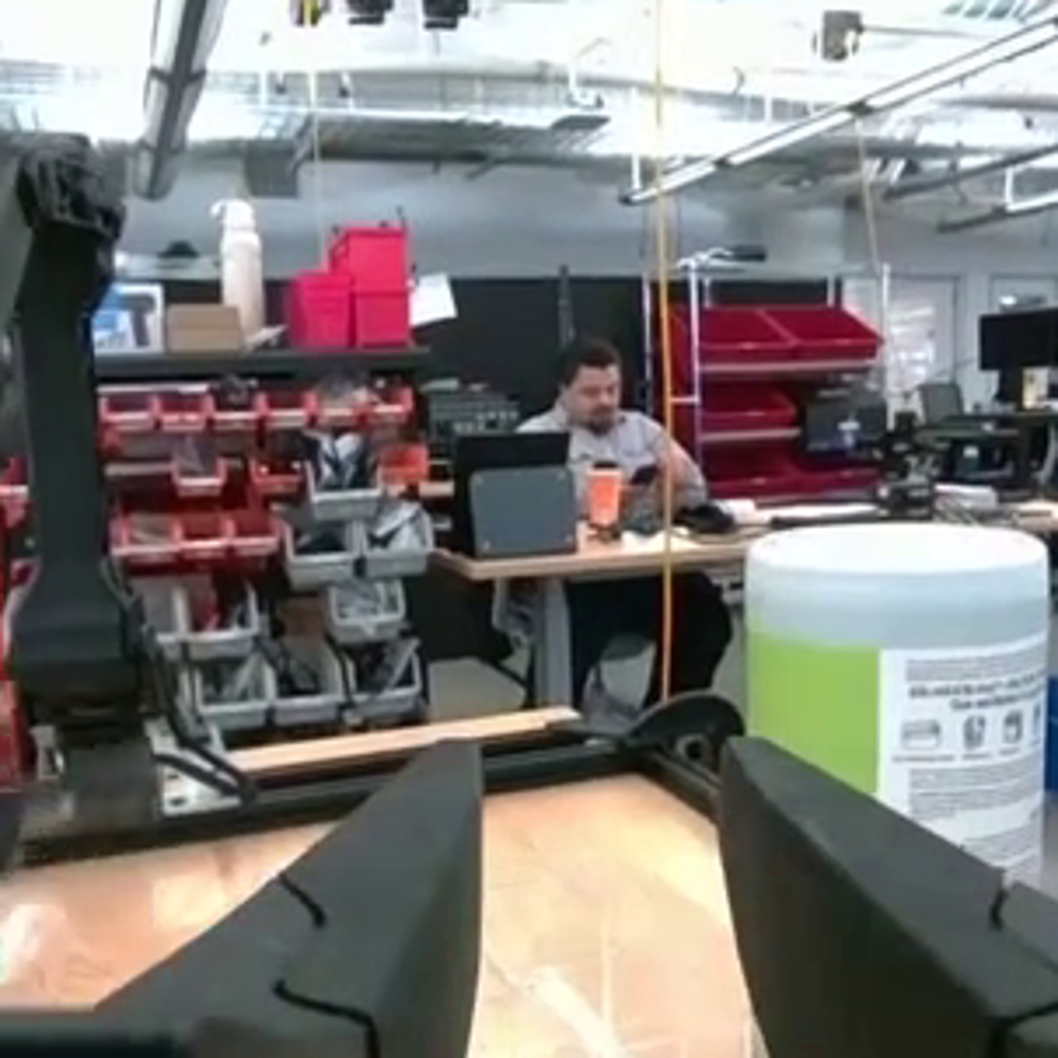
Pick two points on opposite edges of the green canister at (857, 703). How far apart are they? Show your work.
Real size ≈ 10.1 cm
Edge pixels: (745, 703), (1045, 703)
Size in pixels = 1045 − 745 = 300 px
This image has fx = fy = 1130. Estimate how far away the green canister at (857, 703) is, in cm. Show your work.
Depth = focal length × real size / size in pixels = 1130 × 10.1 / 300 = 38.0 cm
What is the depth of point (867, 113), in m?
5.199
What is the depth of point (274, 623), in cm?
238.9
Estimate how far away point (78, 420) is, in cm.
66.2
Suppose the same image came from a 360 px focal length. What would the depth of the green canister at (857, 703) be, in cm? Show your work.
Depth = focal length × real size / size in pixels = 360 × 10.1 / 300 = 12.1 cm
